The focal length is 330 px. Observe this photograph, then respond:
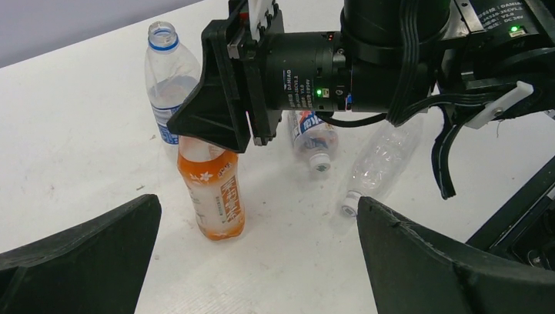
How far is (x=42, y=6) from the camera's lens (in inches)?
22.09

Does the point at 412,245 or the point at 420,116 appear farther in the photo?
the point at 420,116

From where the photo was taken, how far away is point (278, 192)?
50.8 centimetres

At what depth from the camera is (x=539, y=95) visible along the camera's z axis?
0.199m

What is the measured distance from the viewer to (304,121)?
508 mm

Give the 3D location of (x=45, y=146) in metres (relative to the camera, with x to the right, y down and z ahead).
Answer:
(-0.361, -0.016, 0.506)

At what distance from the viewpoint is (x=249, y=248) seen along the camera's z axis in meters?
0.457

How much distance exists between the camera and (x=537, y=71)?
0.634ft

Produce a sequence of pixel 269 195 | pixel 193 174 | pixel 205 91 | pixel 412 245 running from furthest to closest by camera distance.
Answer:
pixel 269 195
pixel 193 174
pixel 205 91
pixel 412 245

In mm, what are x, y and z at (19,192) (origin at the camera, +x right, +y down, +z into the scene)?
(-369, 50, 462)

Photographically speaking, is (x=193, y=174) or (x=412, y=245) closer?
(x=412, y=245)

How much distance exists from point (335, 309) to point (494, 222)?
0.297 m

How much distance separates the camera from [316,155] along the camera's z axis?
0.506 metres

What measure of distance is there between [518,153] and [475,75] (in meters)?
0.505

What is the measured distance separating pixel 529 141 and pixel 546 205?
137 millimetres

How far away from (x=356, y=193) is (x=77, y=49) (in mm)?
572

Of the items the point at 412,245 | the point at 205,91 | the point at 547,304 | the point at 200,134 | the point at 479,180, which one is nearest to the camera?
the point at 547,304

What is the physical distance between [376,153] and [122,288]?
0.485m

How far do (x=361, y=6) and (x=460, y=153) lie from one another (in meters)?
0.498

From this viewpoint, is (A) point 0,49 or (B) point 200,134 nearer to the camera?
(B) point 200,134

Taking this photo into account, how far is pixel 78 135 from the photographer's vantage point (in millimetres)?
523

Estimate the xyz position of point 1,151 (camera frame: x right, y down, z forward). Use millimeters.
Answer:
(-421, -9, 492)

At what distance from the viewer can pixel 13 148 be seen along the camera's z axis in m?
0.497
